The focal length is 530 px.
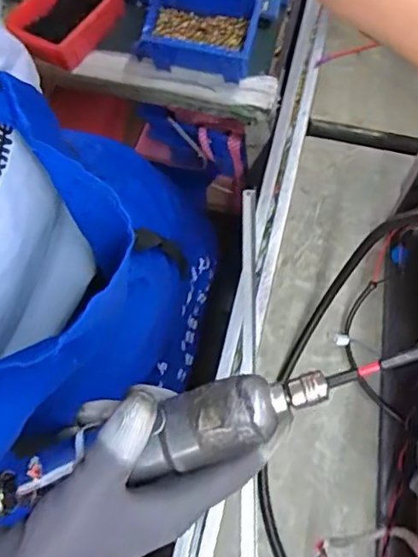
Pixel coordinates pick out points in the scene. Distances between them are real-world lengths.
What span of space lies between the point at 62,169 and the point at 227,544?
1.454ft

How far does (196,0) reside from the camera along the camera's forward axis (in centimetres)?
66.9

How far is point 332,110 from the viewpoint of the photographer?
0.690 meters

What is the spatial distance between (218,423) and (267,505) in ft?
1.016

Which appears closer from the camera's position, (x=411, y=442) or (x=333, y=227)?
(x=411, y=442)

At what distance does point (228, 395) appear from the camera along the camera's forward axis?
0.324m

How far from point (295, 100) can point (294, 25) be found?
0.412 feet

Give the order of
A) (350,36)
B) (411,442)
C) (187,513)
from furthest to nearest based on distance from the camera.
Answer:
(350,36), (411,442), (187,513)

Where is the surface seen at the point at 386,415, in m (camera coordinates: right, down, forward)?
(0.190, 0.141, 0.577)

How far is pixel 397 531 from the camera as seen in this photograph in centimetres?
53.4

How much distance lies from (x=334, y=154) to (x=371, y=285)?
188mm

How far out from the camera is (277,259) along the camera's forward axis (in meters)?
0.652

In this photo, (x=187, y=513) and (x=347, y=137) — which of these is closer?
(x=187, y=513)

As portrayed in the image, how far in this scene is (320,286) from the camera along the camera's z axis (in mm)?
638

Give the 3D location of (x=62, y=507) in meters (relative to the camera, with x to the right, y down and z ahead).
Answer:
(-0.069, 0.110, 0.307)

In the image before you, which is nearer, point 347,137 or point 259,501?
point 259,501

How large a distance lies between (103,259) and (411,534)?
40.1 cm

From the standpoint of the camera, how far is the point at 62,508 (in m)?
0.306

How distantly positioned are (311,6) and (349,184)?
29.3 cm

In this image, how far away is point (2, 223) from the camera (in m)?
0.284

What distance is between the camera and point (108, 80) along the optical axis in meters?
0.707

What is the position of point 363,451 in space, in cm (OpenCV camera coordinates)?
(16.8, 18.0, 59.5)

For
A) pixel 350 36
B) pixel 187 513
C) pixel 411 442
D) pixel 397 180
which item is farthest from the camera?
pixel 350 36
